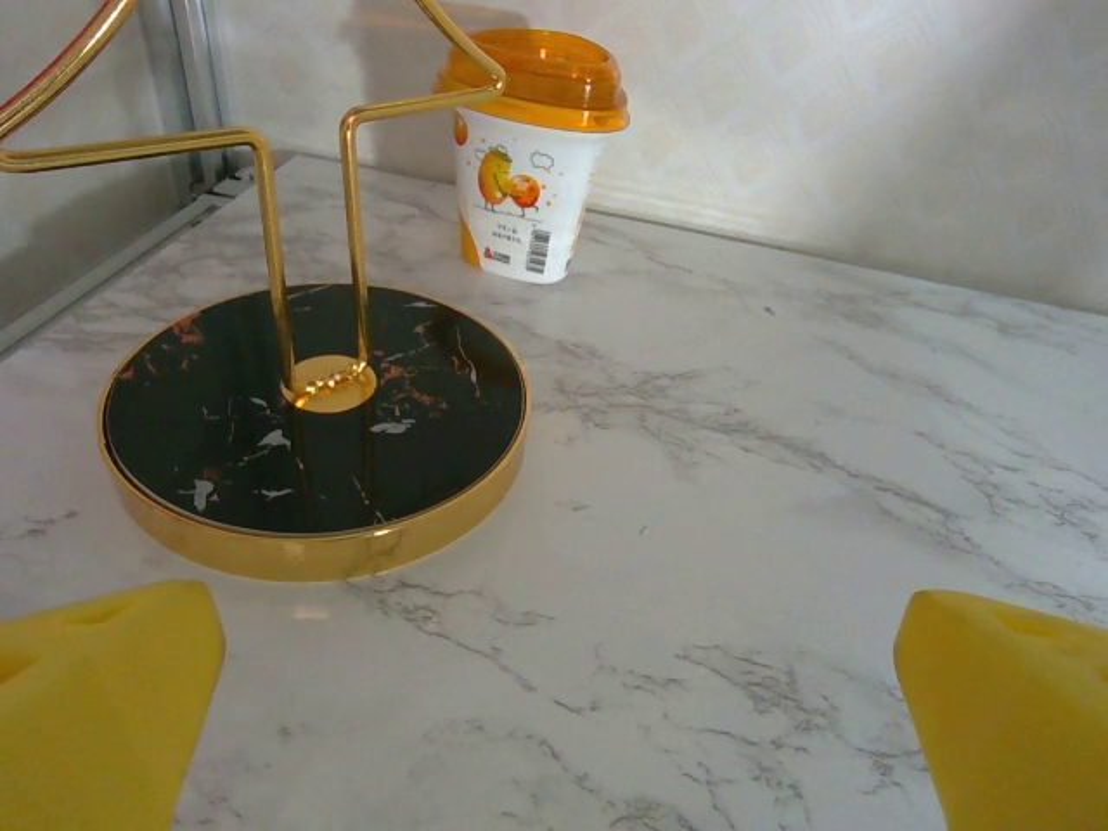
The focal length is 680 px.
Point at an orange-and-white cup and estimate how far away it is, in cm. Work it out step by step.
Pixel: (528, 156)
Opposite edges: (455, 141), (595, 165)
Apparent span = sqrt((595 - 455)**2 + (165 - 141)**2) = 142 px
Real span ~ 7.2 cm
Distance = focal length * real span / apparent span = 680 * 7.2 / 142 = 34.5 cm
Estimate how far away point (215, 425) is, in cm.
23.4
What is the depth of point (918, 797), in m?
0.19
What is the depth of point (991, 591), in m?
0.25
